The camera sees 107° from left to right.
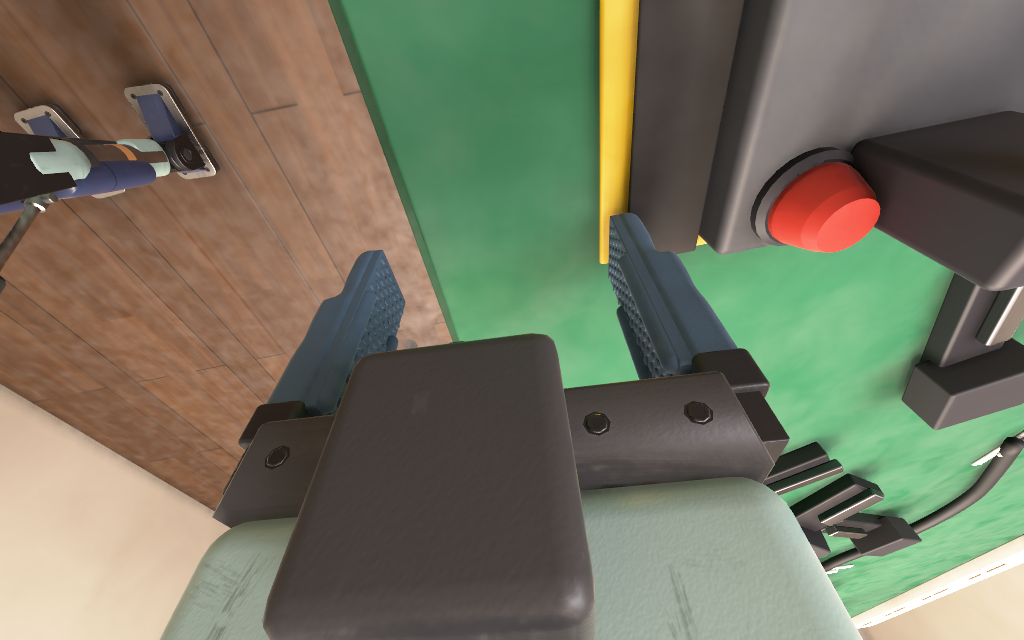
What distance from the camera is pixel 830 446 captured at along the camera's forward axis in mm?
316

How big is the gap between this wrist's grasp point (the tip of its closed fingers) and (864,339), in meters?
0.228

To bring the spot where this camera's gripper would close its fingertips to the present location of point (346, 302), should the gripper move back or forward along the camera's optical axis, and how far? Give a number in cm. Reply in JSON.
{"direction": "back", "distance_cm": 3.2}

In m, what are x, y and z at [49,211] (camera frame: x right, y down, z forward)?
(-0.965, -0.226, 0.793)

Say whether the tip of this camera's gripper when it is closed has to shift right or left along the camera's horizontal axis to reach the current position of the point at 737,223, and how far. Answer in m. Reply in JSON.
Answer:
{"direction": "right", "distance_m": 0.086}

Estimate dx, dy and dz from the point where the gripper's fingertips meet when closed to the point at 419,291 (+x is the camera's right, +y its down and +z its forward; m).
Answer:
(-0.247, -0.054, 0.880)

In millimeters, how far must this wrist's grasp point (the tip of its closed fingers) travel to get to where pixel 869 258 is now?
180

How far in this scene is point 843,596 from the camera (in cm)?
80.1

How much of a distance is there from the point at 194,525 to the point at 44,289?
114.4cm

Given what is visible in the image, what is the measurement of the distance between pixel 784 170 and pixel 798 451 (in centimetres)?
28.2

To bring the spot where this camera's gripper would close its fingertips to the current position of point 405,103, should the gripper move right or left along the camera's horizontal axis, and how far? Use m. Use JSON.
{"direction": "left", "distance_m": 0.028}

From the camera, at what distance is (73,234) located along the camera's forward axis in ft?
2.721

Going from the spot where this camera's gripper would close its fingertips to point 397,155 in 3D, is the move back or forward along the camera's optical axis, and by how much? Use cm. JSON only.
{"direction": "back", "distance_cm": 2.9}

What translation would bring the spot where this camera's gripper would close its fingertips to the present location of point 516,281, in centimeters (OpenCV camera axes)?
(0.7, 0.7, 1.1)

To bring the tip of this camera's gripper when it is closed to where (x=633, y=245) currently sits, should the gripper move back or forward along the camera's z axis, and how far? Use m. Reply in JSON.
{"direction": "back", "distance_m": 0.030}

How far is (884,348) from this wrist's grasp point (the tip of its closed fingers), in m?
0.250

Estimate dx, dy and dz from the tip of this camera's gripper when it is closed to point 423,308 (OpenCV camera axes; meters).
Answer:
(-0.245, -0.009, 0.919)

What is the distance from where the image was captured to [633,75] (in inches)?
4.61

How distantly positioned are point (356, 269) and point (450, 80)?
0.071 m

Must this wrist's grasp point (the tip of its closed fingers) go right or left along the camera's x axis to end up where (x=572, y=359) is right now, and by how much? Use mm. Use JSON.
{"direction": "right", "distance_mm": 38}
